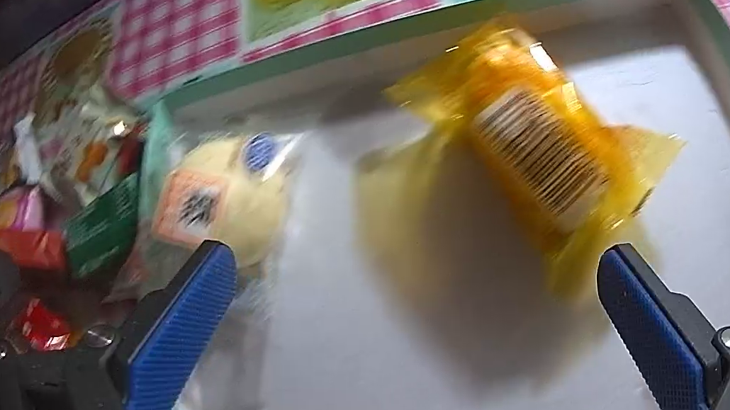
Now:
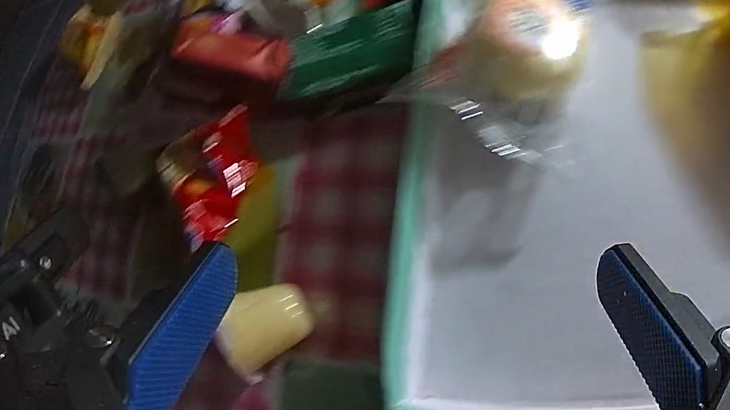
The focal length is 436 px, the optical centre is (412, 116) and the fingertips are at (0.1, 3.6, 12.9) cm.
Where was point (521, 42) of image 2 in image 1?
[188, 236]
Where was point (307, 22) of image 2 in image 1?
[80, 196]
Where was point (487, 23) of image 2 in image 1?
[161, 217]
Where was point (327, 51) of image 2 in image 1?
[87, 232]
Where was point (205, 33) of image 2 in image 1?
[0, 231]
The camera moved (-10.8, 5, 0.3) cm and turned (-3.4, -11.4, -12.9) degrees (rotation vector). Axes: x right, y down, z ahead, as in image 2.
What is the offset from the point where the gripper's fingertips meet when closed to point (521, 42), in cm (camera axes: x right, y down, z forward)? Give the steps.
Same point in image 1: (188, 236)
Lens distortion: too large to triangulate
Depth by eye ≈ 16.7 cm
Right of the camera = (x − centre x) × depth ÷ focal length = (521 − 412) × 16.7 ÷ 436 = 4.2 cm
Down from the camera = (y − centre y) × depth ÷ focal length = (42 − 116) × 16.7 ÷ 436 = -2.8 cm
From the fingertips = (right, down, depth) − fingertips = (4.2, -2.8, 16.7) − (0.1, 3.6, 12.9) = (4.1, -6.4, 3.8) cm
Between the fingers? no
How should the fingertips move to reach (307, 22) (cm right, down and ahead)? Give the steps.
Same point in image 1: (80, 196)
Lens distortion: too large to triangulate
Depth by eye ≈ 25.2 cm
Right of the camera ≈ -6.4 cm
Down from the camera ≈ -5.6 cm
From the fingertips = (right, down, depth) − fingertips = (-6.4, -5.6, 25.2) − (0.1, 3.6, 12.9) = (-6.5, -9.2, 12.3) cm
Between the fingers? no
